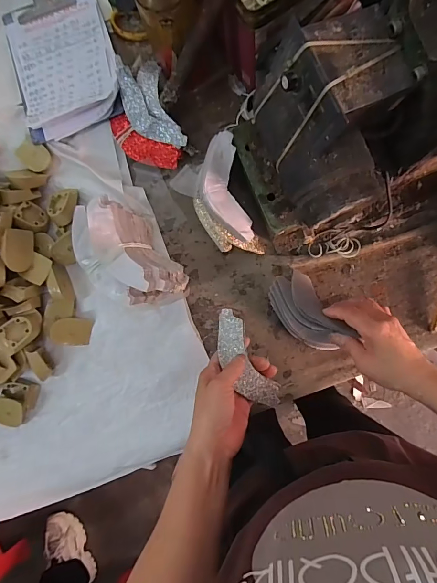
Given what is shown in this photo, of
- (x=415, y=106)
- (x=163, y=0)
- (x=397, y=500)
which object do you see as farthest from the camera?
(x=163, y=0)

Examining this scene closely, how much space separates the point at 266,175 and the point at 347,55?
0.539 feet

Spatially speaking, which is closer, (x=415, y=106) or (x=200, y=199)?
(x=415, y=106)

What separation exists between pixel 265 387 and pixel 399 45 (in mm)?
366

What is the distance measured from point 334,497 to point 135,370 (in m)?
0.340

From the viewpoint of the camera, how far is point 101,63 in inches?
20.43

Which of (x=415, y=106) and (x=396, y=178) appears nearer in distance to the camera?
(x=415, y=106)

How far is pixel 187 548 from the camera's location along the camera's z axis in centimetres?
31.2

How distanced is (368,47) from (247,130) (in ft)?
0.580

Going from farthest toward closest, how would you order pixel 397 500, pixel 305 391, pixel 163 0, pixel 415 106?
pixel 305 391 > pixel 163 0 > pixel 415 106 > pixel 397 500

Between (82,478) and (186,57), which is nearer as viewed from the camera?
(186,57)

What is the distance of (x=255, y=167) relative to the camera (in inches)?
17.72

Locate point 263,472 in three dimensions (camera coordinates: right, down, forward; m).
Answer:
(0.050, 0.198, 0.391)

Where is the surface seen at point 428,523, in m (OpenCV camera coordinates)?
(0.131, 0.144, 0.220)

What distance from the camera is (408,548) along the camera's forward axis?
20.0cm

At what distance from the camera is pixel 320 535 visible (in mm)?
231

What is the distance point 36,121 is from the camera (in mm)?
518

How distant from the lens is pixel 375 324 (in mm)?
379

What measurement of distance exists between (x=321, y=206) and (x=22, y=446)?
552 millimetres

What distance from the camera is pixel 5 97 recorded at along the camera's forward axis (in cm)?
55.5

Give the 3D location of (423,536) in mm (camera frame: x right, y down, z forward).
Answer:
(121, 144, 208)

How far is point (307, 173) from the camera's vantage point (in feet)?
1.179

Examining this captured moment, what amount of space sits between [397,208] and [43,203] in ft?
1.677
